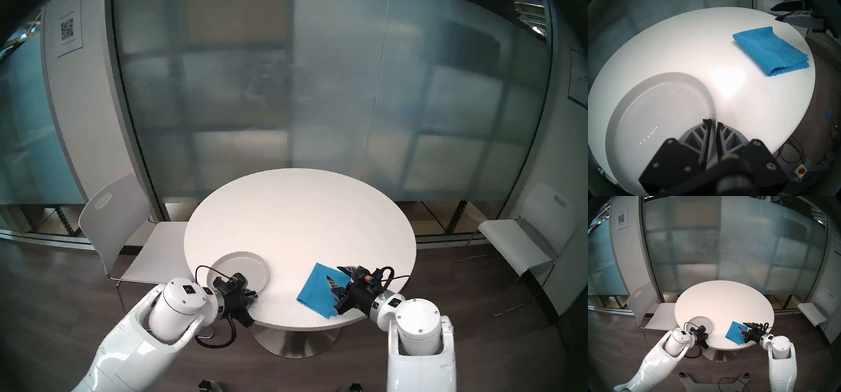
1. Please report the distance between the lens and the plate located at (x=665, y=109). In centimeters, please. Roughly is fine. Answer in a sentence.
The distance between the lens and the plate located at (x=665, y=109) is 16 centimetres.
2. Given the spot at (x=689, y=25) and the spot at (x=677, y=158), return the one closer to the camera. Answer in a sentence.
Of the spot at (x=689, y=25) and the spot at (x=677, y=158), nearest the camera position is the spot at (x=677, y=158).
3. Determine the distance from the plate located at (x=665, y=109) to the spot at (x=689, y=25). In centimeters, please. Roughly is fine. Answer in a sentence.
A straight line from the plate located at (x=665, y=109) to the spot at (x=689, y=25) would be 39 centimetres long.
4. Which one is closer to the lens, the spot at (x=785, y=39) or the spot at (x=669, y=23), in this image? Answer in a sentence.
Between the spot at (x=785, y=39) and the spot at (x=669, y=23), the one closer to the camera is the spot at (x=785, y=39).
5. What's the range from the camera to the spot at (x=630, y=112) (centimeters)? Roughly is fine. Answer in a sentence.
From the lens, the spot at (x=630, y=112) is about 16 centimetres away.
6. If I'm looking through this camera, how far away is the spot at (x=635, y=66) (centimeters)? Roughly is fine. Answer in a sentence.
Seen from the camera, the spot at (x=635, y=66) lies at a depth of 25 centimetres.
